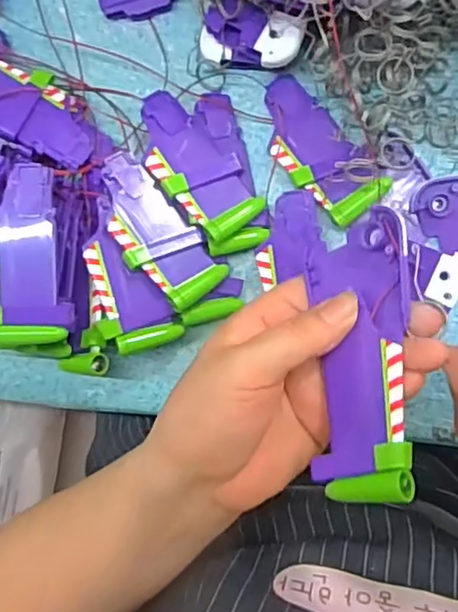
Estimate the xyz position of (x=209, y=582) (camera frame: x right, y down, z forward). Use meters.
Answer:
(-0.010, 0.146, 0.324)

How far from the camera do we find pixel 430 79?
329 mm

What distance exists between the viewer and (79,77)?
367mm

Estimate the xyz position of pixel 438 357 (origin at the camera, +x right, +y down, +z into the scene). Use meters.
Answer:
(0.084, 0.021, 0.242)

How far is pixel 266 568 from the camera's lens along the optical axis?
33.8 centimetres

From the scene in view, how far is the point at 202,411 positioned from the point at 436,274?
0.159 m

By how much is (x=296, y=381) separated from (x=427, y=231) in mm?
126

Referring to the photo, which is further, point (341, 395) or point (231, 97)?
point (231, 97)

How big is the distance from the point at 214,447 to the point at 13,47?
27.5cm

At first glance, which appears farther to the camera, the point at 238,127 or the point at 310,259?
the point at 238,127

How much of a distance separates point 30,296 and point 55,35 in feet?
0.542

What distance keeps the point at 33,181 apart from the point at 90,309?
0.246 ft

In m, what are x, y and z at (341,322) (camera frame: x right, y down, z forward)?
(0.049, 0.007, 0.263)

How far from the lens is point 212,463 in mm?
252

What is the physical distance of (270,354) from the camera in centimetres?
25.1

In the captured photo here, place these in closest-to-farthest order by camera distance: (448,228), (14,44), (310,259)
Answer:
(310,259) < (448,228) < (14,44)

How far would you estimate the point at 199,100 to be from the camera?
0.350 metres

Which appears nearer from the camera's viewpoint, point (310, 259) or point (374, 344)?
point (374, 344)

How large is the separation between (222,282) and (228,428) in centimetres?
11.6

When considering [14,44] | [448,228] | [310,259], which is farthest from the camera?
[14,44]

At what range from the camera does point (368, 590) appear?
32.4 cm

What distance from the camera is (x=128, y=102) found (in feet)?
1.209

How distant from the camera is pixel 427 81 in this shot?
0.330 metres
